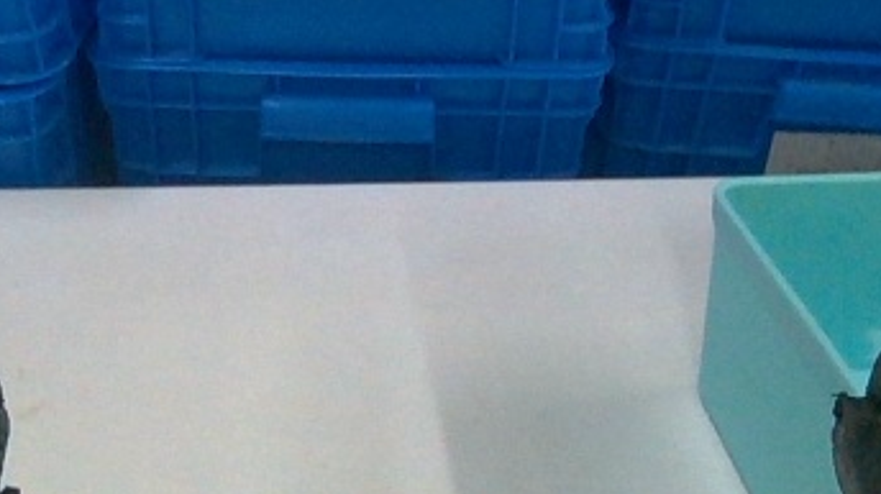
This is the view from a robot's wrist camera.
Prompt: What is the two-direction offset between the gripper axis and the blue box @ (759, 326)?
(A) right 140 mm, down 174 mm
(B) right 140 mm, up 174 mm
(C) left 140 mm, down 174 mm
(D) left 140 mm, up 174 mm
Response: A

